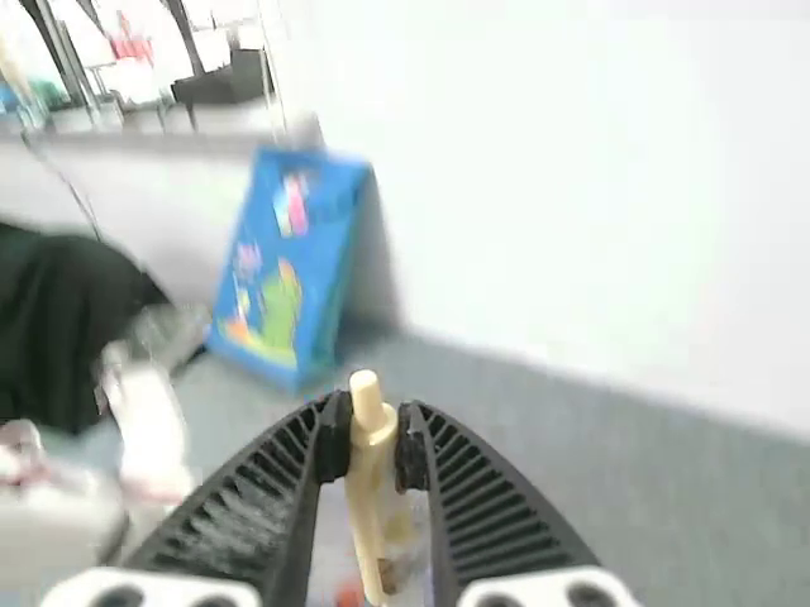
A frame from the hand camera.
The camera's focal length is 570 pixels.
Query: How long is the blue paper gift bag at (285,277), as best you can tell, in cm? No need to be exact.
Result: I'd say 28 centimeters.
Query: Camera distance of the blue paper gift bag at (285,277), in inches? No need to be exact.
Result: Roughly 27 inches from the viewpoint.
